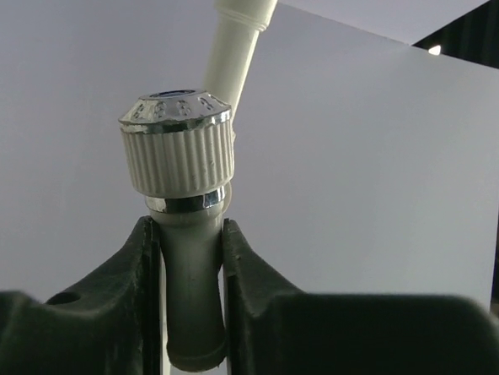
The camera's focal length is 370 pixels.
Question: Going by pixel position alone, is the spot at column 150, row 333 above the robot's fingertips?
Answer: No.

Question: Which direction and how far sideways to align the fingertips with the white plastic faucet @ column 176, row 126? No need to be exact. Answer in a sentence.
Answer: Centering the tool tip on the white plastic faucet @ column 176, row 126 calls for a sideways translation of 5 millimeters left.

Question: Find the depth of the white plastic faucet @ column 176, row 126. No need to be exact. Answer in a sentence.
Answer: The distance from the camera to the white plastic faucet @ column 176, row 126 is 114 millimeters.

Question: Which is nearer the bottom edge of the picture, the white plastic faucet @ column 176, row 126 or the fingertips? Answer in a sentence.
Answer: The fingertips are nearer the bottom of the picture than the white plastic faucet @ column 176, row 126.

